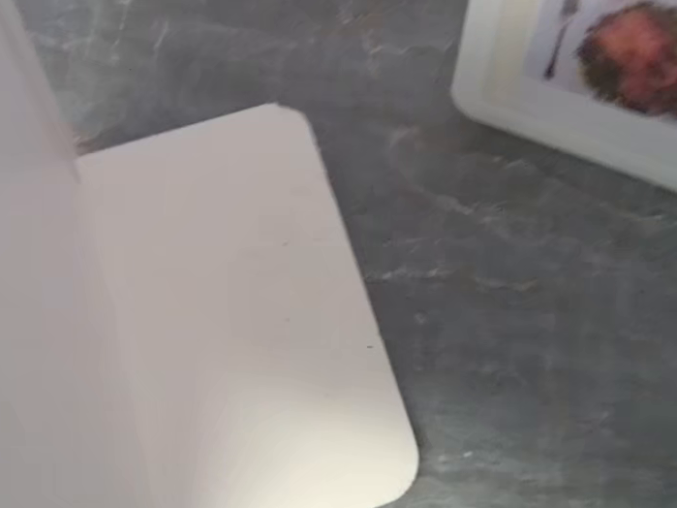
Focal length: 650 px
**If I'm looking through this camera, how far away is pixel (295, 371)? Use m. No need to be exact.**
around 0.24 m

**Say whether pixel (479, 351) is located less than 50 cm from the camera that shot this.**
yes

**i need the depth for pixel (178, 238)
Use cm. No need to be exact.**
around 25 cm

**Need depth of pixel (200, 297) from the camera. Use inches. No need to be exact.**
around 10 in

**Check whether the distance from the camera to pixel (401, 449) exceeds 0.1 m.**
yes

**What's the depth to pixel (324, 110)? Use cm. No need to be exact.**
around 26 cm

